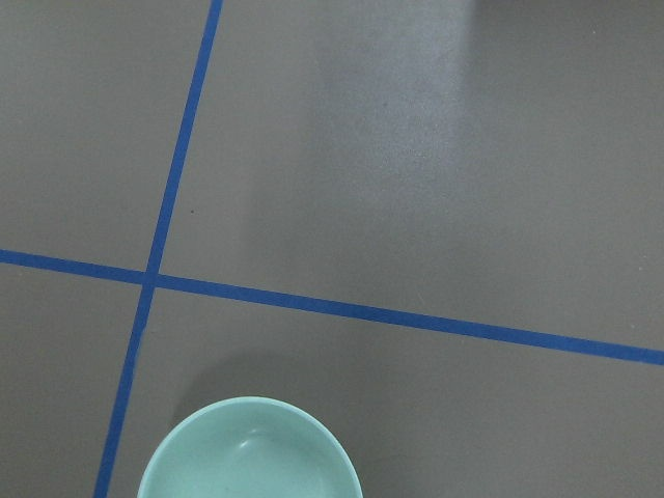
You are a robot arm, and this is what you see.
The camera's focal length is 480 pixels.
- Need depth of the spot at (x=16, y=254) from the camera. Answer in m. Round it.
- About 0.38 m.
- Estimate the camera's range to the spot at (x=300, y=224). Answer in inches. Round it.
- Depth: 14 in.
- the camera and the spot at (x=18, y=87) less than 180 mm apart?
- No.
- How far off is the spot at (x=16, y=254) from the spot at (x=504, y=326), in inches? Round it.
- 15 in
